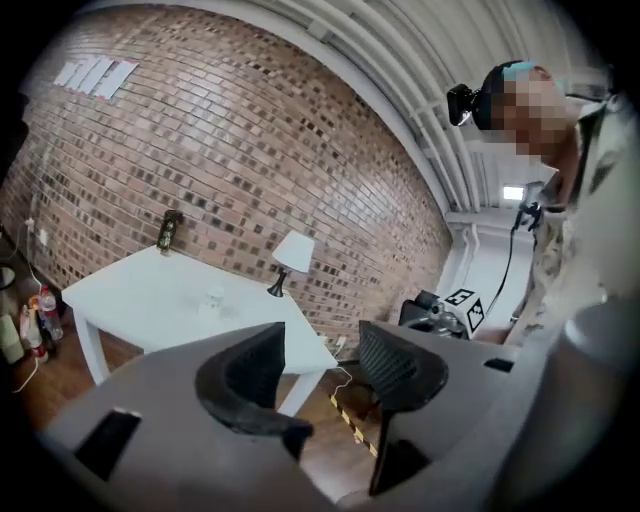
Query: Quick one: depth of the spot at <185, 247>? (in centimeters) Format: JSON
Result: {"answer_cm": 63.2}
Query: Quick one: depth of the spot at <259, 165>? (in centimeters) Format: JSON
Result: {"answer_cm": 72.0}
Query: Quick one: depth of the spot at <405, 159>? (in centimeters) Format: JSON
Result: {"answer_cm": 124.1}
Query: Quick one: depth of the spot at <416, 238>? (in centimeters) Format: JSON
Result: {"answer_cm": 158.6}
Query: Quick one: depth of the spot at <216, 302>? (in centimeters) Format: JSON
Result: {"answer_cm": 37.3}
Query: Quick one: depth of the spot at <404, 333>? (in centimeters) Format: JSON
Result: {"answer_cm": 6.5}
